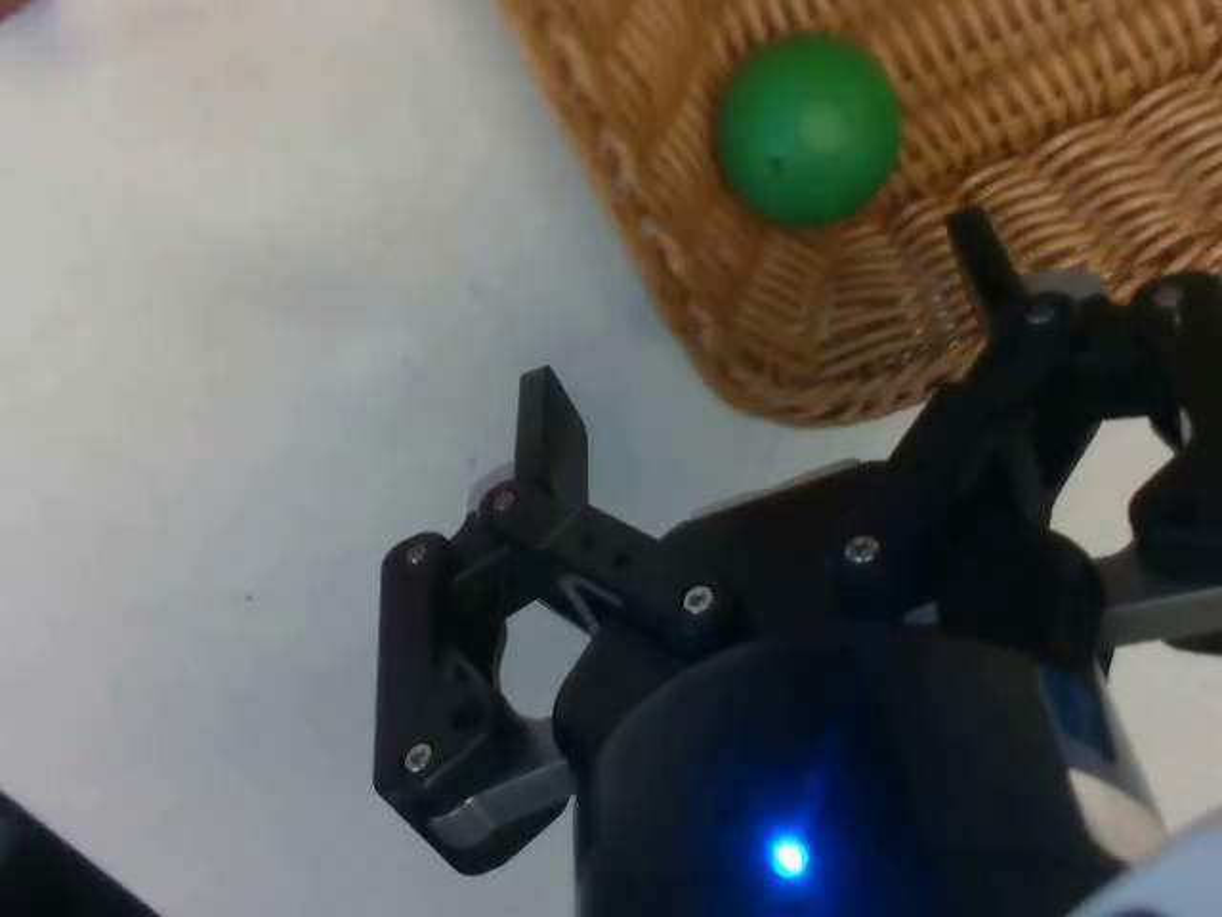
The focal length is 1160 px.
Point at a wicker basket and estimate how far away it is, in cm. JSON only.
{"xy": [1066, 115], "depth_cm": 29.8}
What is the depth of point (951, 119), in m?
0.299
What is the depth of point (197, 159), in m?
0.332
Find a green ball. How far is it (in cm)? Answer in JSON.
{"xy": [808, 119], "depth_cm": 27.5}
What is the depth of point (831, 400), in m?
0.297
